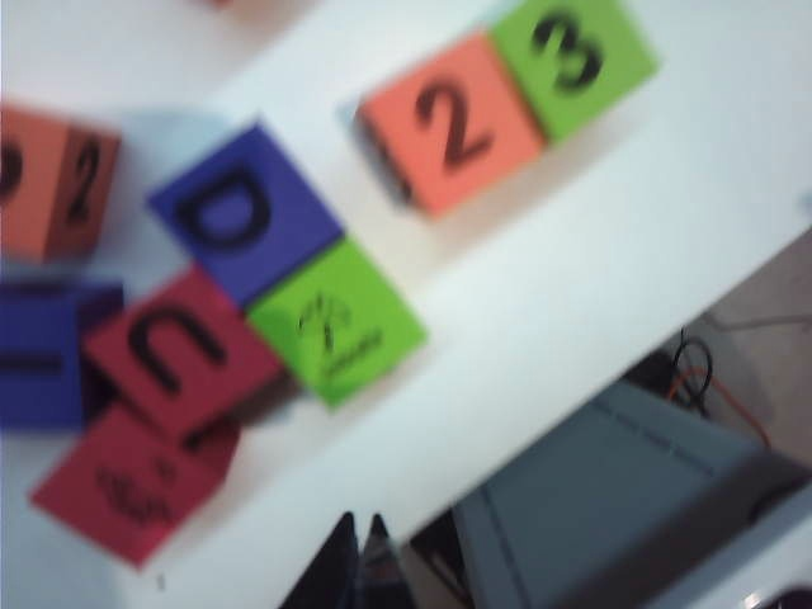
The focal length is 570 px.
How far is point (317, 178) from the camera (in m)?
0.25
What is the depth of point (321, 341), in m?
0.21
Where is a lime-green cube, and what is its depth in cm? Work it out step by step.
Location: (336, 322)
Opposite edges: (295, 274), (378, 376)
Apparent span = √((378 - 295)² + (376 - 274)²) = 132 px
True span ≈ 5.0 cm
Distance = focal length × true span / apparent span = 570 × 5.0 / 132 = 21.6 cm
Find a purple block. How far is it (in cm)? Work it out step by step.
Location: (244, 209)
Opposite edges: (203, 160), (289, 273)
Apparent span = √((289 - 203)² + (273 - 160)²) = 142 px
True span ≈ 4.7 cm
Distance = focal length × true span / apparent span = 570 × 4.7 / 142 = 18.9 cm
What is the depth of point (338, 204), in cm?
25.4
